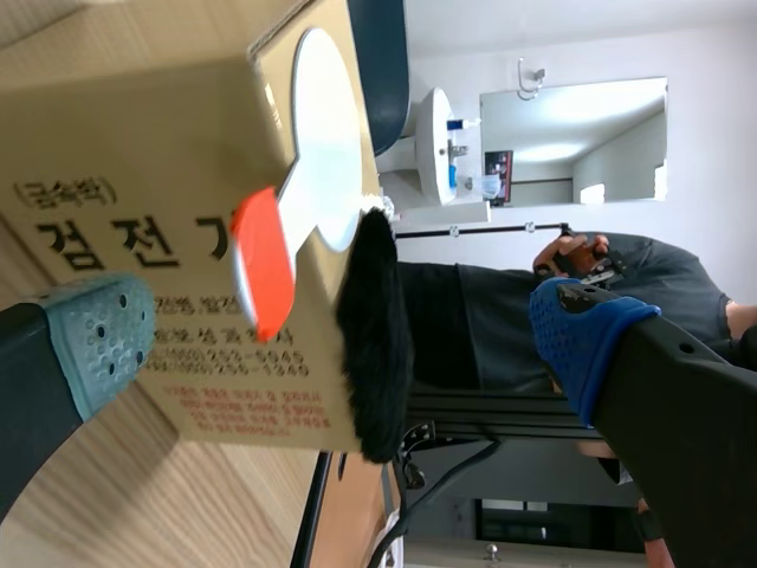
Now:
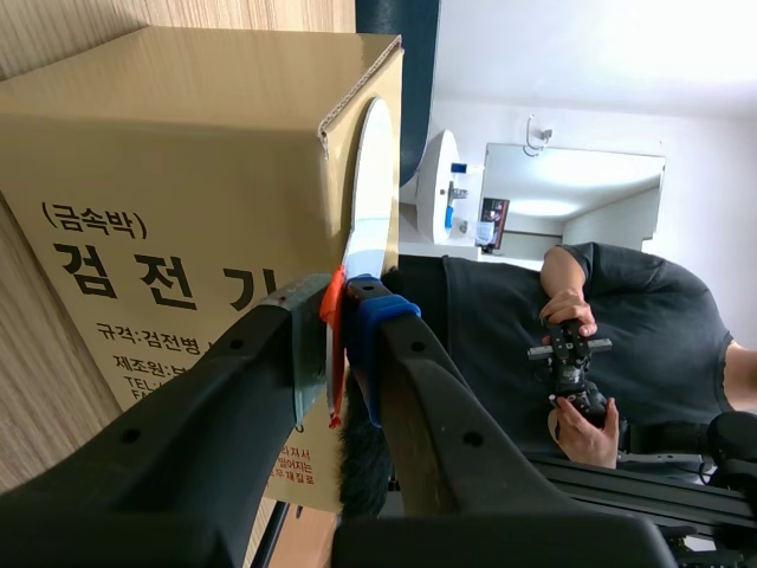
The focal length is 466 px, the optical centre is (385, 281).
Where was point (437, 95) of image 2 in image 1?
[418, 51]
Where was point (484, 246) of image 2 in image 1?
[493, 200]
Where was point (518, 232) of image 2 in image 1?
[526, 181]
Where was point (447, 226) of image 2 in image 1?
[452, 186]
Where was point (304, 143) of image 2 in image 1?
[237, 71]
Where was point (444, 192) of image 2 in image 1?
[443, 151]
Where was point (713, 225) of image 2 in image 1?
[727, 139]
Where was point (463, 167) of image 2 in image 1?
[458, 123]
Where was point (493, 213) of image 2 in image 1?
[498, 166]
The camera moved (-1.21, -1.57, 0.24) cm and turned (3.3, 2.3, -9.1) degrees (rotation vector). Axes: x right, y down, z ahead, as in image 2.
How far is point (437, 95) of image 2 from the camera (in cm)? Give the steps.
Same point in image 1: (418, 51)
Lens distortion: small
Without the rotation = (418, 51) rotated by (-3.3, -2.3, 9.1) degrees = (432, 90)
Shift in x = 432 - 437 = -5 px, too small to triangulate
Depth ≈ 249.6 cm
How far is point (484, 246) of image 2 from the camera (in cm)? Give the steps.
Same point in image 1: (493, 200)
Lens distortion: small
Without the rotation = (493, 200) rotated by (-3.3, -2.3, 9.1) degrees = (482, 244)
Shift in x = 482 - 484 = -2 px, too small to triangulate
Depth ≈ 275.0 cm
